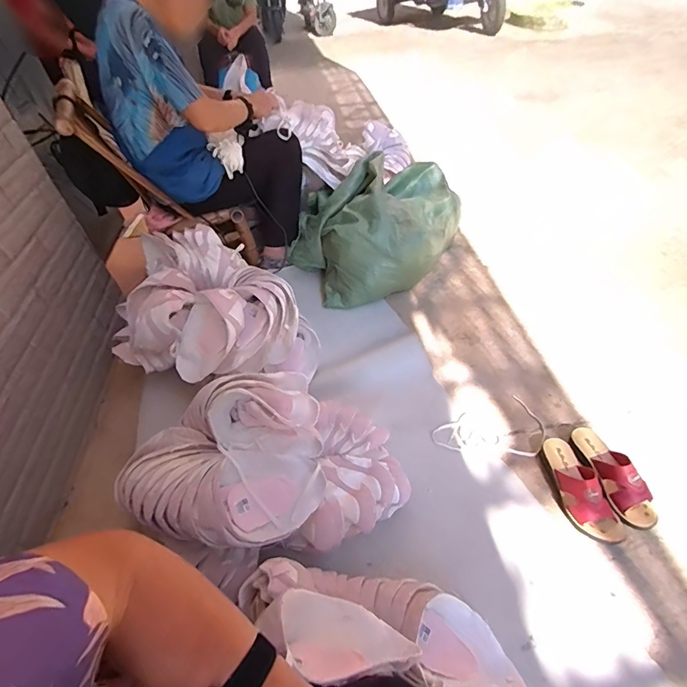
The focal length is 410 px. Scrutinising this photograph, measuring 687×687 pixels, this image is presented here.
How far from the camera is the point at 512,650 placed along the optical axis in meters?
0.676

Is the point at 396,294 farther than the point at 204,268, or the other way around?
the point at 396,294

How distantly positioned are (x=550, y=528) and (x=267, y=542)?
22.93 inches

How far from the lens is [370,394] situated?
108.5 cm

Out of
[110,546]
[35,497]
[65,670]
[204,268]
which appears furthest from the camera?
[204,268]

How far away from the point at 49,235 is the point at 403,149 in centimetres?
151.7

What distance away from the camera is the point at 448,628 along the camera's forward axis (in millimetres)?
683

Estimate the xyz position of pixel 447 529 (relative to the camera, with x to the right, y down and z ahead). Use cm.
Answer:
(21.1, 37.8, 81.9)

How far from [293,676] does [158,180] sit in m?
1.265

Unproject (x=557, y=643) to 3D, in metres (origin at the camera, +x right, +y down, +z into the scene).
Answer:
(0.375, 0.525, 0.698)

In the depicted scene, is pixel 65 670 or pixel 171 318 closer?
pixel 65 670

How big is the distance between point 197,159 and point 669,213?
1.832m

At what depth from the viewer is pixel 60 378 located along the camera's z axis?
0.975 meters

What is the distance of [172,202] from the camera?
1.270m

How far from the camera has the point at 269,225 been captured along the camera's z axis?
177.2 cm

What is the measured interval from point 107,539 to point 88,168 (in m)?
1.339

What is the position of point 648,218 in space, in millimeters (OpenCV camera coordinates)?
(1291, -528, 1739)

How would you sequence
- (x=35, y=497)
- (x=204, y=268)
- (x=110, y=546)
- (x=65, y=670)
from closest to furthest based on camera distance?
(x=65, y=670), (x=110, y=546), (x=35, y=497), (x=204, y=268)

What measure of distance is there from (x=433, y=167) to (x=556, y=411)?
3.429 ft

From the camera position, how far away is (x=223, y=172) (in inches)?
49.79

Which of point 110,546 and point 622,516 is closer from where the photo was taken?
point 110,546

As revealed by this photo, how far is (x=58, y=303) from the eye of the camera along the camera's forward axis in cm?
102.2

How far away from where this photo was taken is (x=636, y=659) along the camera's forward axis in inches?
26.51
